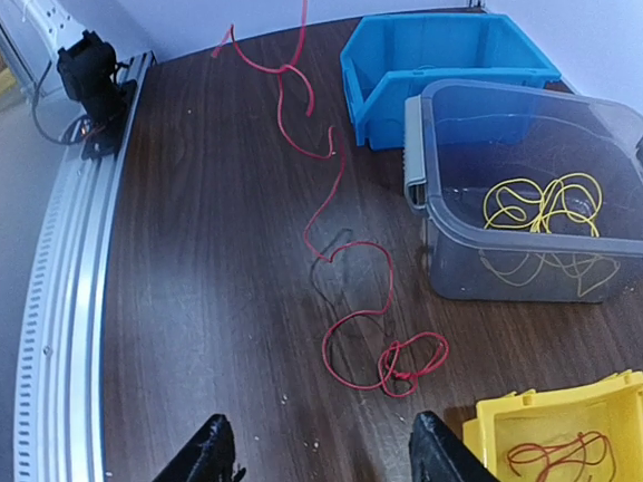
**Question:** Alignment to the yellow bin located at (609, 406), two components please: lateral and vertical. (in mm) A rough figure will do. Spell it out.
**Answer:** two hundred sixty-one millimetres to the right, one hundred fifty-five millimetres down

**Question:** what depth is the yellow bin located at (609, 406) at
(in mm) A rough figure will do. Spell it out.
**Answer:** two hundred forty-four millimetres

